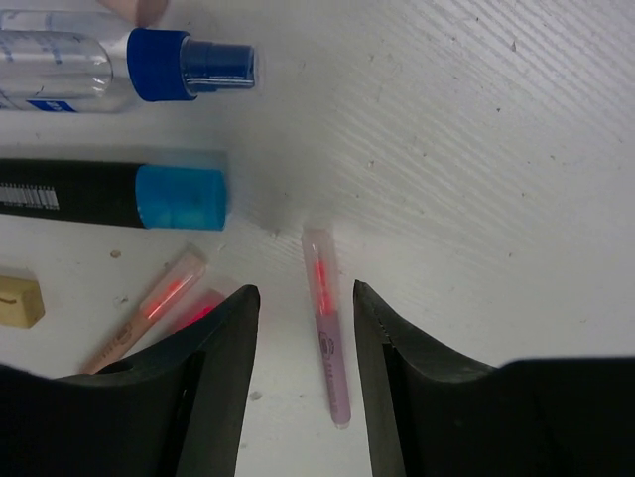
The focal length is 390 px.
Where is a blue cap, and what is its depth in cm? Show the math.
Location: (177, 198)
Edges: (136, 196), (226, 199)
Size in the image = sqrt((226 - 136)^2 + (199 - 196)^2) = 90 px
Physical size: about 3.5 cm
Depth = focal length * physical size / size in the image = 390 * 3.5 / 90 = 15.2 cm
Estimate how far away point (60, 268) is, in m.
0.190
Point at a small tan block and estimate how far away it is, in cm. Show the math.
Location: (21, 295)
Edges: (22, 279), (22, 327)
Size in the image = 327 - 279 = 48 px
Physical size: about 2.4 cm
Depth = focal length * physical size / size in the image = 390 * 2.4 / 48 = 19.5 cm
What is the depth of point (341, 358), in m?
0.205
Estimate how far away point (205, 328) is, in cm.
9.8
